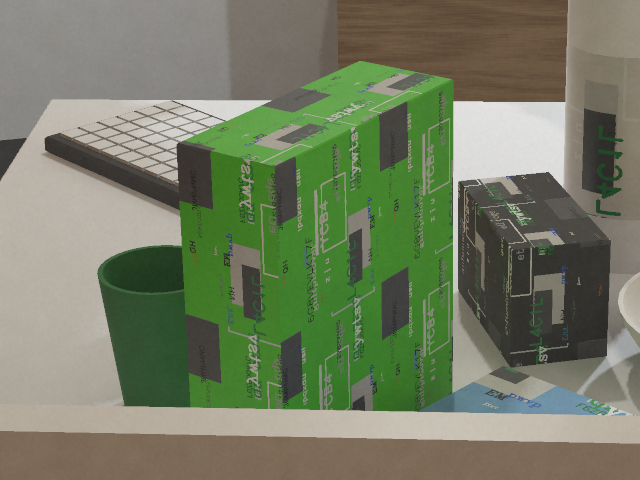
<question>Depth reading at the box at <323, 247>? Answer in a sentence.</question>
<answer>I'd estimate 105.2 cm.</answer>
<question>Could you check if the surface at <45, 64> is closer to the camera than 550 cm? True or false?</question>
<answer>True</answer>
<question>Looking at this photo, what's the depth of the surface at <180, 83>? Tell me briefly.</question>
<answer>Close to 390.3 cm.</answer>
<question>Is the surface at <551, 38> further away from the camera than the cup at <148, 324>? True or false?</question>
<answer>True</answer>
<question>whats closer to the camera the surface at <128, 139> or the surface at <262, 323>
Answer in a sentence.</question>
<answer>Pretty sure it's the surface at <262, 323>.</answer>
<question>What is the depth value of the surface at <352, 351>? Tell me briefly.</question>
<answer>Roughly 109.7 cm from the viewpoint.</answer>
